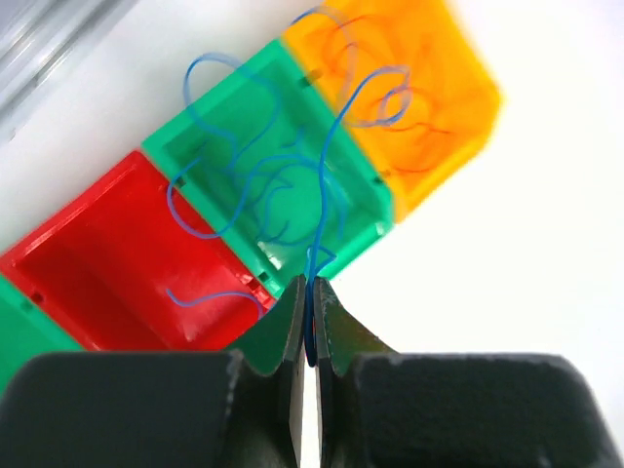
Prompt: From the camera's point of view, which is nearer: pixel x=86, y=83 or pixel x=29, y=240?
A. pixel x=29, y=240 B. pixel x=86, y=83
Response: A.

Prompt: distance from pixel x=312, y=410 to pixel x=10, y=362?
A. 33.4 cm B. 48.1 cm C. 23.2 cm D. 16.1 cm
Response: A.

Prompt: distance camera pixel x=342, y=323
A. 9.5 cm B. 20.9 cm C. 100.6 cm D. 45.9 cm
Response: A.

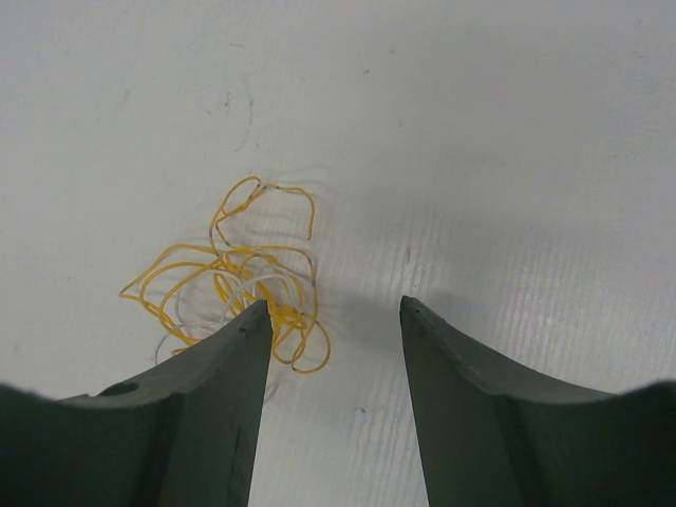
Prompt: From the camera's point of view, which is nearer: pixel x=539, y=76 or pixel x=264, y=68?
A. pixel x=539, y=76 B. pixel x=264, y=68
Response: A.

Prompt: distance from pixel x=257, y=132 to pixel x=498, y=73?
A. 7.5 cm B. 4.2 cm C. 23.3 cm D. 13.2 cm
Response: D.

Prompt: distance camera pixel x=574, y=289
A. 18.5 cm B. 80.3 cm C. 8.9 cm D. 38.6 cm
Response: A.

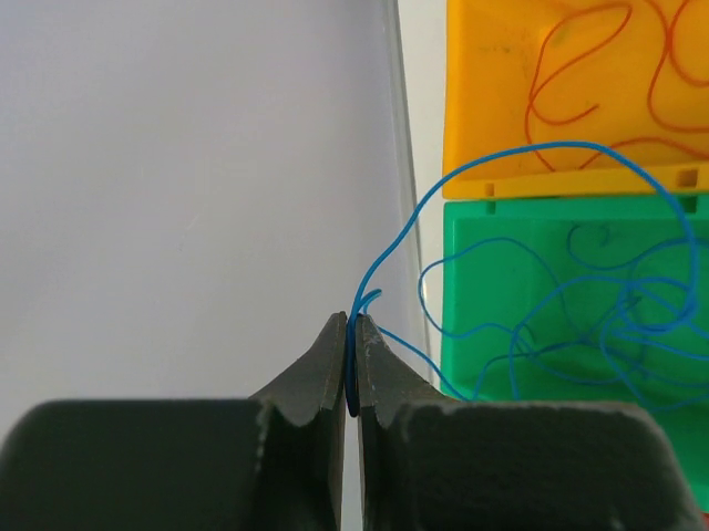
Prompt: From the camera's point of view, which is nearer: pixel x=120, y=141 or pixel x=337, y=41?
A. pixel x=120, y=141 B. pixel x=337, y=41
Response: A.

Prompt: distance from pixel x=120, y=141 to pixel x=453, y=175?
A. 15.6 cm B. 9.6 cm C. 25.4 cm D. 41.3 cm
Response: C.

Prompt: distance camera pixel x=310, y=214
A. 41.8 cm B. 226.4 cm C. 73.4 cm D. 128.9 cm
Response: A.

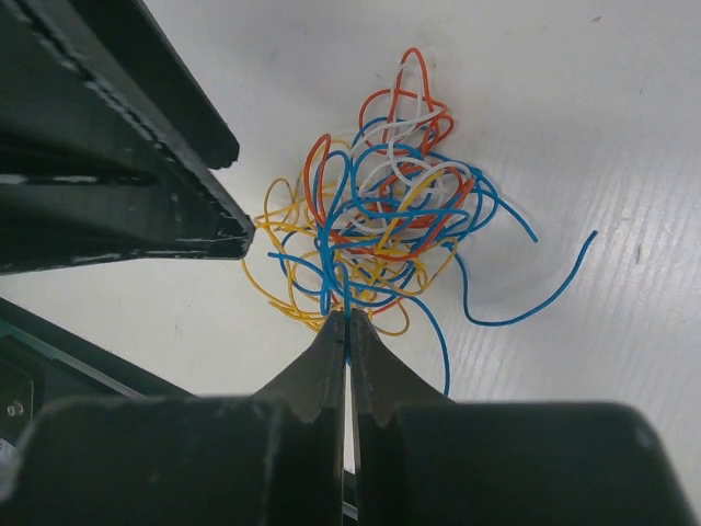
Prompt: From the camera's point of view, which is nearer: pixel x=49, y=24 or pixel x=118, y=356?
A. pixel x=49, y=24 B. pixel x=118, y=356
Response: A.

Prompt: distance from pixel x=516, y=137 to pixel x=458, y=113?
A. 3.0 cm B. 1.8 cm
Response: A.

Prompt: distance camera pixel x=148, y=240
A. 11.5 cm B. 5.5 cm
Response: A.

